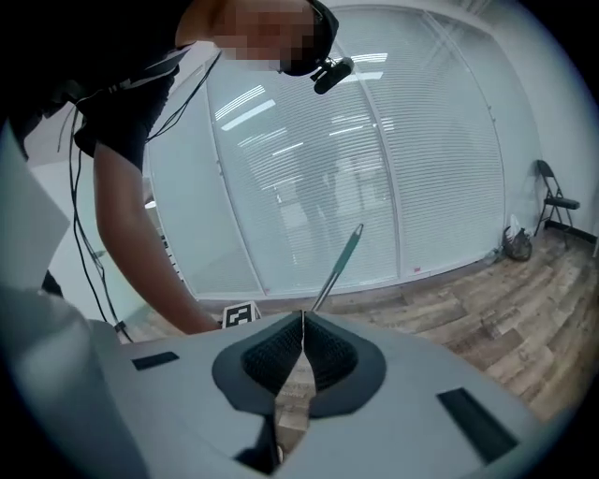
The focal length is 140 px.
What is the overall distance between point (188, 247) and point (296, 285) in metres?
1.108

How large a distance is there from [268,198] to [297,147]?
367mm

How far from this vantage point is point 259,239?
3.212 ft

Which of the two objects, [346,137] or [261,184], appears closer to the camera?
[346,137]

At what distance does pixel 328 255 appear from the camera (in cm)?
92.1

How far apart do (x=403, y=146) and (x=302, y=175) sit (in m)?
0.630

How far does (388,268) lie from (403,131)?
2.857 feet

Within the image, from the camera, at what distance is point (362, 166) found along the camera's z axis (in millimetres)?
718

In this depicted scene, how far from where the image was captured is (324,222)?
861mm

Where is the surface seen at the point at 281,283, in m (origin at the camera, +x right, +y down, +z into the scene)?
(-0.158, 0.316, 1.054)

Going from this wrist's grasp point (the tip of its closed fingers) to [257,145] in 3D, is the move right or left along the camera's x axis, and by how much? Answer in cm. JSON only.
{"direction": "left", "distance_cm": 27.6}

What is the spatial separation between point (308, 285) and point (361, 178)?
2.634ft

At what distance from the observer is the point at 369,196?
76.3 centimetres

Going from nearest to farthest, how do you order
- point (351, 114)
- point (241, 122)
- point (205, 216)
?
point (351, 114)
point (241, 122)
point (205, 216)

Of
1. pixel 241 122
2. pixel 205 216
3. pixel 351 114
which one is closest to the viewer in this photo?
pixel 351 114

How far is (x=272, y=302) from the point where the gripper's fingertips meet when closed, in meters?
1.056

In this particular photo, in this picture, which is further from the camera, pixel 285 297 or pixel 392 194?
pixel 285 297

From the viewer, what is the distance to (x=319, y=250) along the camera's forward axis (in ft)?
3.022

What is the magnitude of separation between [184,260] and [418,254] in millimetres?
2067

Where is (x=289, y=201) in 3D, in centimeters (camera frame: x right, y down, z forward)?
(-7.6, -25.2, 86.1)

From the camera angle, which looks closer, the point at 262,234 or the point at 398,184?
the point at 398,184

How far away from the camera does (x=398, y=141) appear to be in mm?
619

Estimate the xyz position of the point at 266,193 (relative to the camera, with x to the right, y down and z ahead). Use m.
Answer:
(-0.230, -0.315, 0.871)

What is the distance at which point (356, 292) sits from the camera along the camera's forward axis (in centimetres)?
92.2

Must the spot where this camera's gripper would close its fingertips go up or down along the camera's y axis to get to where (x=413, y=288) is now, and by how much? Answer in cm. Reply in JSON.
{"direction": "down", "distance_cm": 24.7}

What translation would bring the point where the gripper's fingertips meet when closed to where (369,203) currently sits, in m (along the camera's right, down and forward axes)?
(0.405, -0.281, 0.668)

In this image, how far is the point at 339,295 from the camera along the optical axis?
0.948 m
